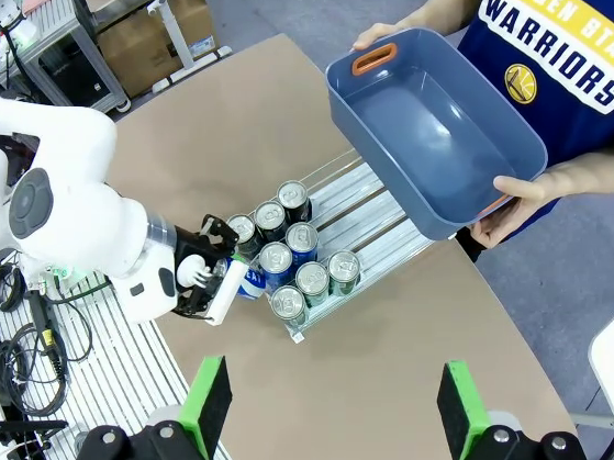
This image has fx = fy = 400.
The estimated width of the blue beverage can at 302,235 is 4.9 centimetres.
